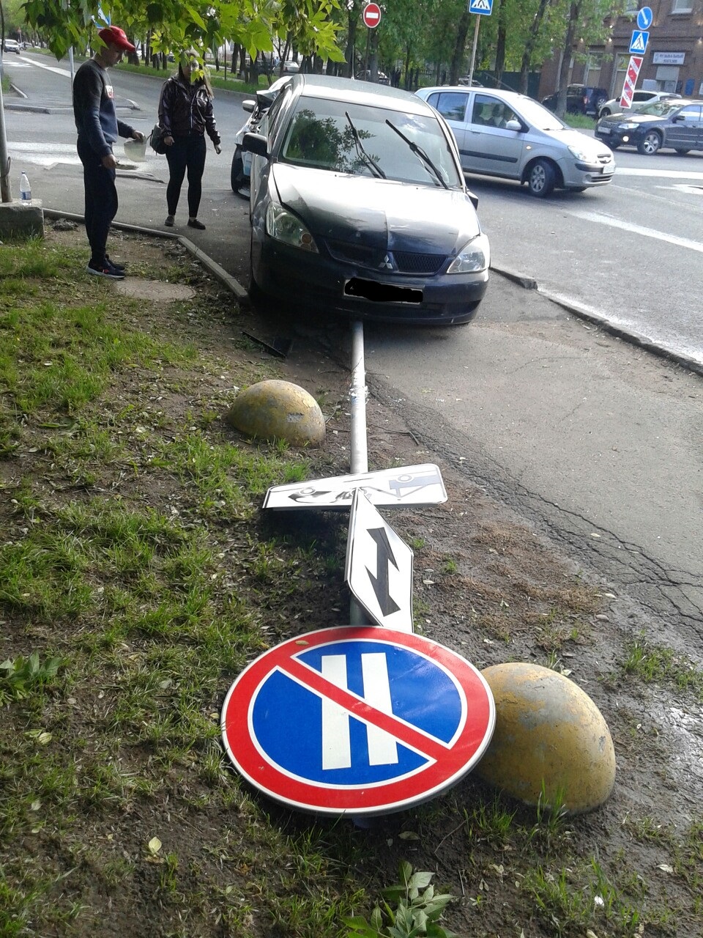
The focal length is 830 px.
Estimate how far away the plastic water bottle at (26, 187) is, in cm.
898.4
